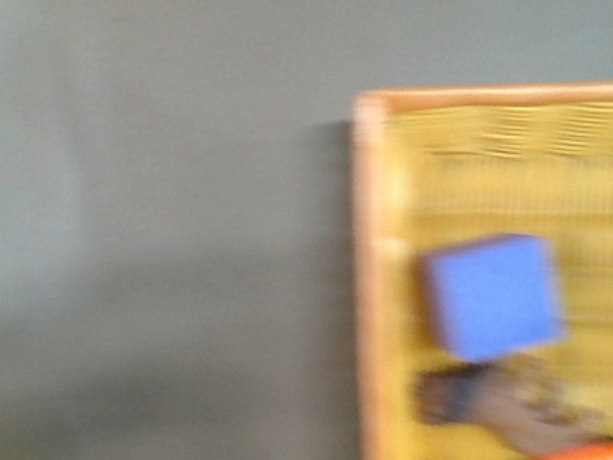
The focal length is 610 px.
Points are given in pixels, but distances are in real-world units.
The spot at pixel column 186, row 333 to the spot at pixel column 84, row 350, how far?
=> 0.077 m
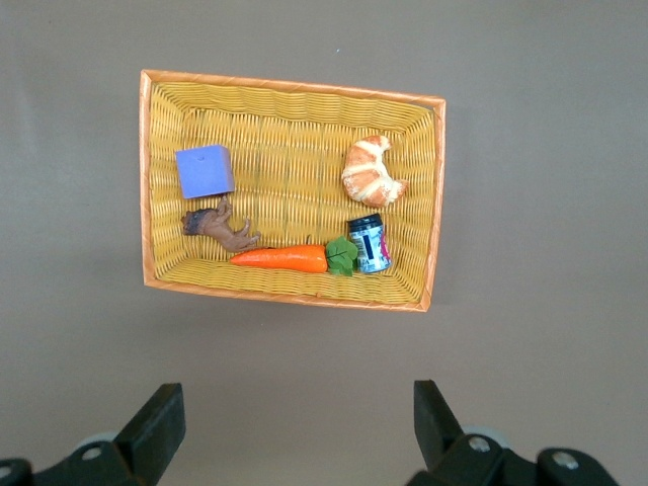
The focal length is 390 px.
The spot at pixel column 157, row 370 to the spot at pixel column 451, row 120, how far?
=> 0.570 m
